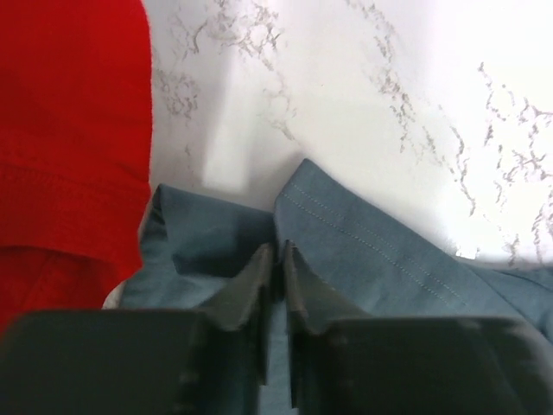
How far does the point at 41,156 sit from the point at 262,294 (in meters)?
0.065

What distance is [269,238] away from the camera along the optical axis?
16.7cm

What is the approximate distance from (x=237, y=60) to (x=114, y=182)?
0.307 ft

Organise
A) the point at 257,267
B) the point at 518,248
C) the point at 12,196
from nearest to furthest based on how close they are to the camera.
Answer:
the point at 12,196 < the point at 257,267 < the point at 518,248

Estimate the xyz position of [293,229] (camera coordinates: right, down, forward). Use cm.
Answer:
(0.6, 1.0, 16.3)

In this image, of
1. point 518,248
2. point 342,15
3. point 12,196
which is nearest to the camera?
point 12,196

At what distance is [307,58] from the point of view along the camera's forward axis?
0.161 meters

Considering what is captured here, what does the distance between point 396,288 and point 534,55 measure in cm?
13.6

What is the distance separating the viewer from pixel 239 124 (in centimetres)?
16.4

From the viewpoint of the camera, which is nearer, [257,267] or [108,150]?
[108,150]

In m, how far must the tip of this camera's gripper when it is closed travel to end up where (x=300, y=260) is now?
0.031

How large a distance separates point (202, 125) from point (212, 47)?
36 mm

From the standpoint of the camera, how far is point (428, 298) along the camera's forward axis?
0.169 meters

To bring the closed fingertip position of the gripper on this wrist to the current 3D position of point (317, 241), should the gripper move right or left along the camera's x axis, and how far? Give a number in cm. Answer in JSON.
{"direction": "right", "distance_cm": 1.9}

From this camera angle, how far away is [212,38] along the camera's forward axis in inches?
6.14

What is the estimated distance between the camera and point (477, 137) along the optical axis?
0.571ft

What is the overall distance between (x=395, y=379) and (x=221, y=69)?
157 millimetres

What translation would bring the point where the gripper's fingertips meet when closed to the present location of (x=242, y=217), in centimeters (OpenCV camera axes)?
(-1.7, -1.4, 1.5)

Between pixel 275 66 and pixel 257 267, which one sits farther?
pixel 275 66

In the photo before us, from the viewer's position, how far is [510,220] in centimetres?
18.4

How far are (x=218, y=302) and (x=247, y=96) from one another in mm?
110

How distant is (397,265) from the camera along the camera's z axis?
0.168 m

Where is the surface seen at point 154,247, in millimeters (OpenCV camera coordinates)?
(-62, 19, 165)

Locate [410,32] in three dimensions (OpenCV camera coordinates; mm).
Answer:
(62, -85, 162)

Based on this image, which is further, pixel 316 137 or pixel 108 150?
pixel 316 137

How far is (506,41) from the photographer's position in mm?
166

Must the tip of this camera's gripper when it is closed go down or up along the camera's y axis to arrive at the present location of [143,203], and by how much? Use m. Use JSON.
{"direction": "up", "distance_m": 0.020}
